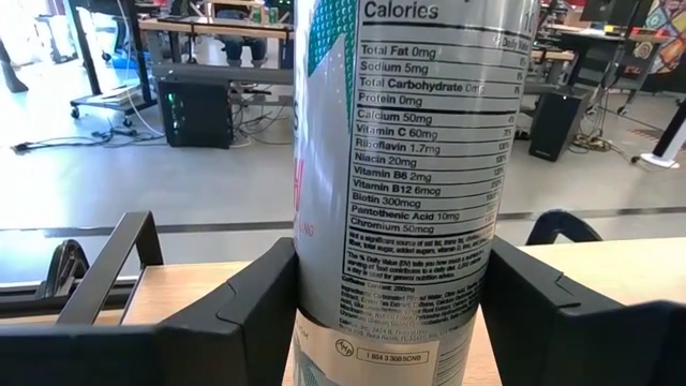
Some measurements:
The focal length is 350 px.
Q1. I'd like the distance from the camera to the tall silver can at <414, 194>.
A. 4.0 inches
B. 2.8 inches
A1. B

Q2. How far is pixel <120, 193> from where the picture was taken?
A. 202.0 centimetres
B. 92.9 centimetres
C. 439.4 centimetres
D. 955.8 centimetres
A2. A

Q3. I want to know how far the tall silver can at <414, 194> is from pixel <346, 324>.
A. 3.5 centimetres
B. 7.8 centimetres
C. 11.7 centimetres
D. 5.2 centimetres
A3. A

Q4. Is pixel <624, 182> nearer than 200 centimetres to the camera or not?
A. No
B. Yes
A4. A

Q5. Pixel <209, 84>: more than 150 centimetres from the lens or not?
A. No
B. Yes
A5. B

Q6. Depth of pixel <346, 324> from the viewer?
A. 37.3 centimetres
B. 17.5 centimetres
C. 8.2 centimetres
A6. C

